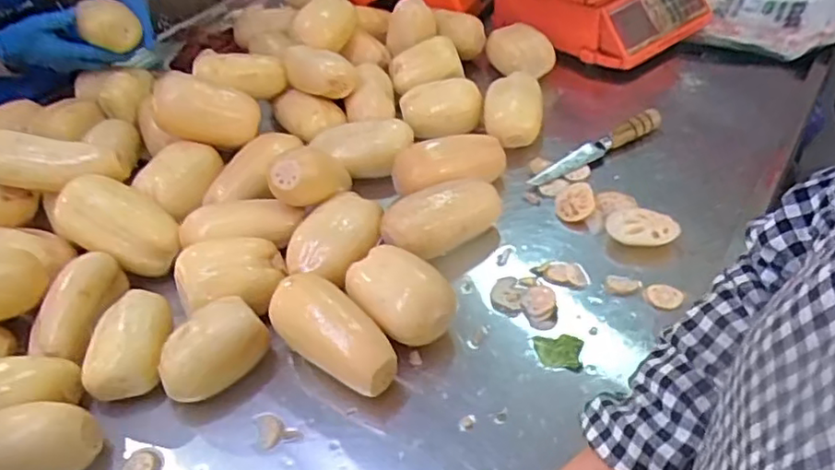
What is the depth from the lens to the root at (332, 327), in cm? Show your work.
Opposite edges: (275, 289), (396, 375)
True span across the line of sight ≈ 13.6 cm
Span in the image = √((396 − 275)² + (375 − 289)²) = 148 px
Focal length ≈ 620 px
Depth = focal length × true span / span in the image = 620 × 13.6 / 148 = 57.0 cm
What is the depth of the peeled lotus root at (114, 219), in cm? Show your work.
Opposite edges: (59, 193), (177, 254)
True span across the line of sight ≈ 15.8 cm
Span in the image = √((177 − 59)² + (254 − 193)²) = 133 px
Depth = focal length × true span / span in the image = 620 × 15.8 / 133 = 73.7 cm
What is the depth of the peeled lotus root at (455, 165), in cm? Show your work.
Opposite edges: (391, 172), (506, 156)
True span across the line of sight ≈ 14.1 cm
Span in the image = √((506 − 391)² + (172 − 156)²) = 116 px
Depth = focal length × true span / span in the image = 620 × 14.1 / 116 = 75.4 cm
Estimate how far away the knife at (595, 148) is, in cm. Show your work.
Opposite edges: (527, 183), (660, 115)
True span across the line of sight ≈ 18.8 cm
Span in the image = √((660 − 527)² + (183 − 115)²) = 149 px
Depth = focal length × true span / span in the image = 620 × 18.8 / 149 = 78.2 cm
